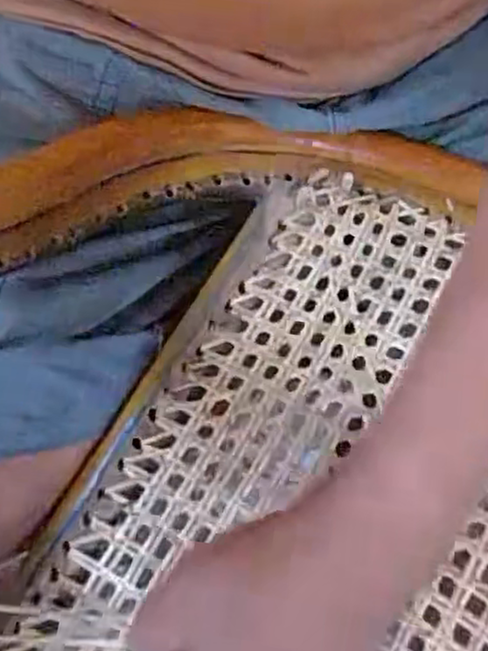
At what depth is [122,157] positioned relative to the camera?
327 millimetres

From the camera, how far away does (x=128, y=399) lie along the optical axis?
34.7 centimetres

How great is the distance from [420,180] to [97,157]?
165 mm

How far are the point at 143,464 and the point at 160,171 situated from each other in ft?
0.466

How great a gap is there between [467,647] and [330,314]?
150mm

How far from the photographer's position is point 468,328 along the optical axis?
0.763 ft

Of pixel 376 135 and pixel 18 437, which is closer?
pixel 18 437

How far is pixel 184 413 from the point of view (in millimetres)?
337

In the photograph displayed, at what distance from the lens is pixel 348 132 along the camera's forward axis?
35.5 cm

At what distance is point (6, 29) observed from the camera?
345 mm

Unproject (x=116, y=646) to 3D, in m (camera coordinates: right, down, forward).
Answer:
(-0.057, 0.138, 0.325)

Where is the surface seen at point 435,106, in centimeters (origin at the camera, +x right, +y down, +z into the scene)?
(10.1, -11.7, 35.0)

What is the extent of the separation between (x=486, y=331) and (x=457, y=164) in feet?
0.500

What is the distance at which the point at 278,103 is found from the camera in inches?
13.76

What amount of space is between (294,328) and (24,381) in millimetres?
130

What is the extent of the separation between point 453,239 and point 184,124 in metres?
0.149

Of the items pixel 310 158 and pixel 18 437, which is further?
pixel 310 158

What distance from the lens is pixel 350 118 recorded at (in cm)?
35.5

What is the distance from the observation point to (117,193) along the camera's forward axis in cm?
32.9

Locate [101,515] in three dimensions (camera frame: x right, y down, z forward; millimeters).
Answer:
(-66, 86, 333)
